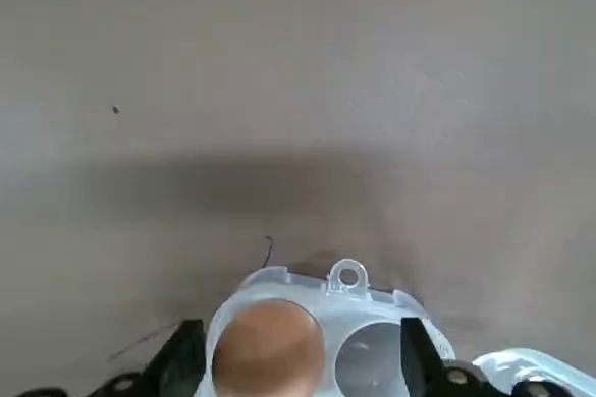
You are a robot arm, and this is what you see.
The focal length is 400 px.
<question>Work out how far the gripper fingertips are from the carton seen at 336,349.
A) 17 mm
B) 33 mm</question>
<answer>A</answer>
